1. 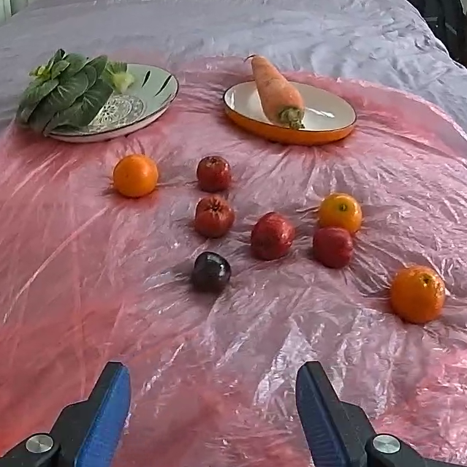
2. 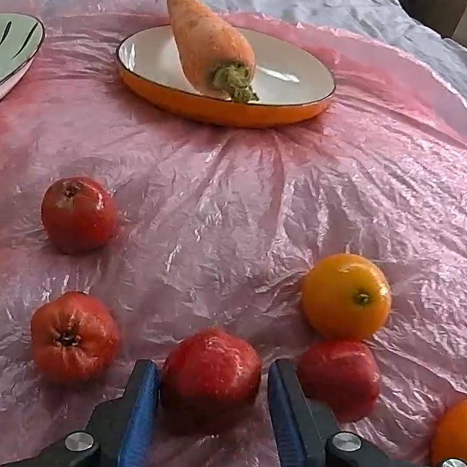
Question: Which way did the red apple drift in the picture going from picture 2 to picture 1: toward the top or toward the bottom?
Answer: toward the top

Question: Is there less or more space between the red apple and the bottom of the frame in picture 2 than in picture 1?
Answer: less

